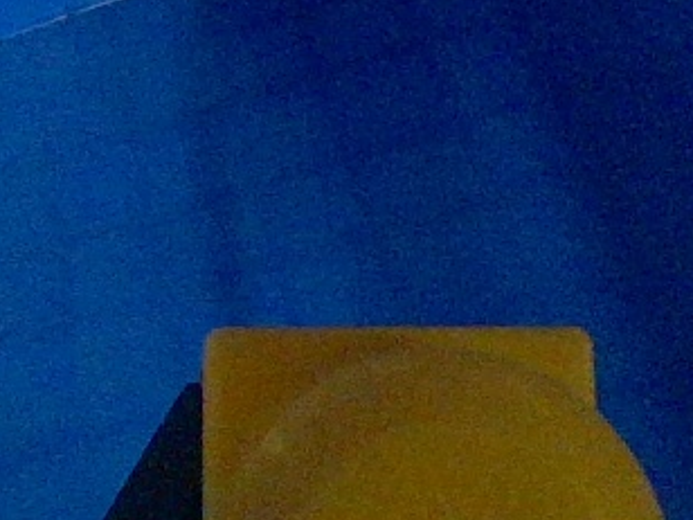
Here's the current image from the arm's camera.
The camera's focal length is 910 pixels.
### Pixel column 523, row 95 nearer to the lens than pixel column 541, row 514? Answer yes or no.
No

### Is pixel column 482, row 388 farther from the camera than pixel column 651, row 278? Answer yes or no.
No

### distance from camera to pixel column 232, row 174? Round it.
Around 11 inches

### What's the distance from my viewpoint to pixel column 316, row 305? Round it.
Around 10 inches

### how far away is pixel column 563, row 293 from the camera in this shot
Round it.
Around 10 inches

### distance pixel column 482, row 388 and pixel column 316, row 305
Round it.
Around 8 inches

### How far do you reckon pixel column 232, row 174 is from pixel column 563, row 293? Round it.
Around 4 inches

